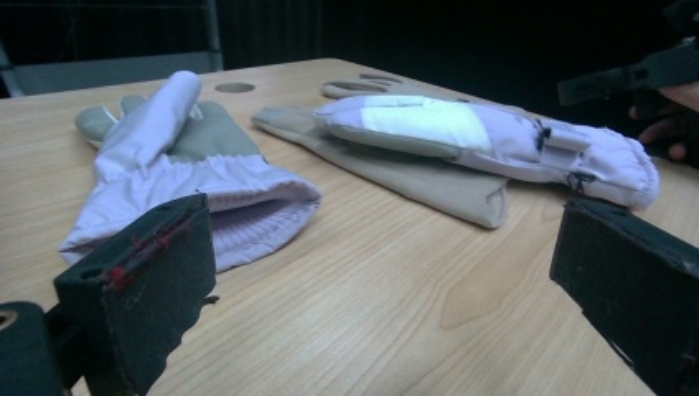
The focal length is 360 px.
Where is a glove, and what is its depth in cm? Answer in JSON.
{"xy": [482, 136], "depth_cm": 25.5}
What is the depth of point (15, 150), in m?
0.278
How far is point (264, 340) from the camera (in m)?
0.150
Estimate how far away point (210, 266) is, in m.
0.087
